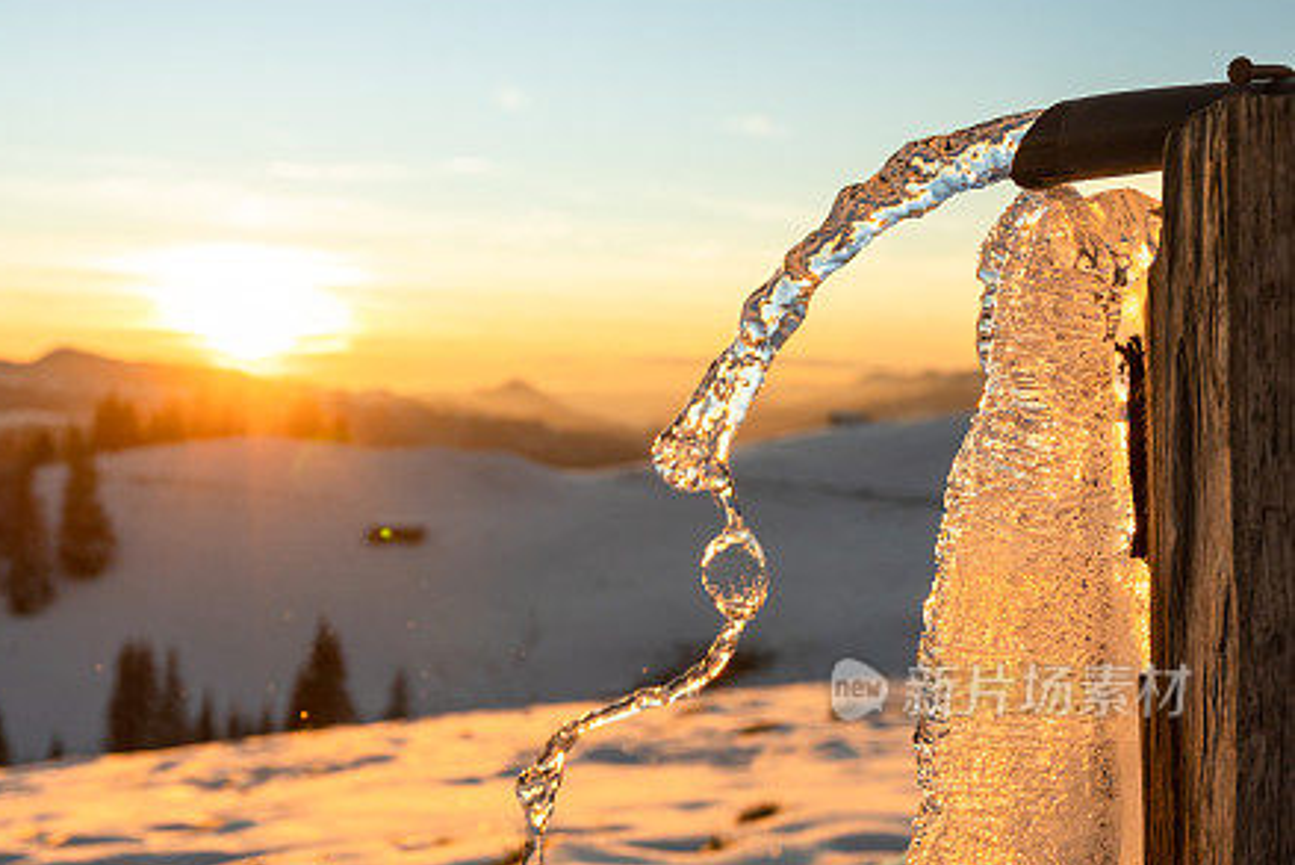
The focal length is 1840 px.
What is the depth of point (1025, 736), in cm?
67.5
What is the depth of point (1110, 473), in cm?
67.1
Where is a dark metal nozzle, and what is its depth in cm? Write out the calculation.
Location: (1125, 128)
Endpoints: (1013, 169), (1293, 69)
Apparent size = √((1293 − 1013)² + (169 − 69)²) = 297 px
Actual size ≈ 10.1 cm
Depth = focal length × actual size / apparent size = 1840 × 10.1 / 297 = 62.6 cm
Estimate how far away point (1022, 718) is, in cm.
67.7
